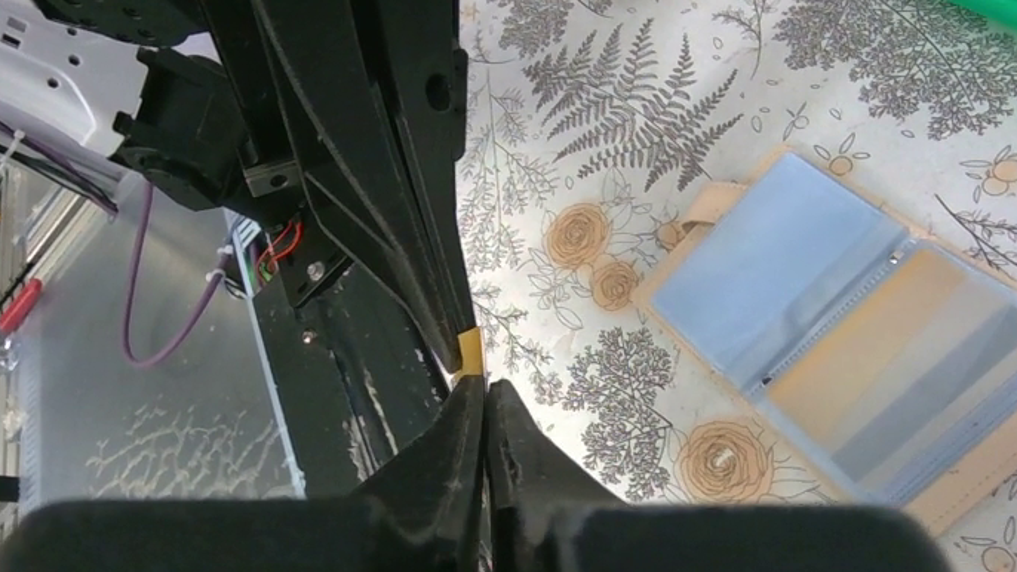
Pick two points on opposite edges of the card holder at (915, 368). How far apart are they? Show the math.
True size ≈ 9.8 cm
Opposite edges: (781, 434), (960, 254)
Size in pixels = √((960 - 781)² + (434 - 254)²) = 254 px
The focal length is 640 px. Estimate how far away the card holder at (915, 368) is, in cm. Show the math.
Distance = focal length × true size / size in pixels = 640 × 9.8 / 254 = 24.7 cm
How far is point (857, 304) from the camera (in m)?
0.26
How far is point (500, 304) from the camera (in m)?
0.38
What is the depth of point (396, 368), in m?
0.41
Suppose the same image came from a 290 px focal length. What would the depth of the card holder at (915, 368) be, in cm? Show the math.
Distance = focal length × true size / size in pixels = 290 × 9.8 / 254 = 11.2 cm
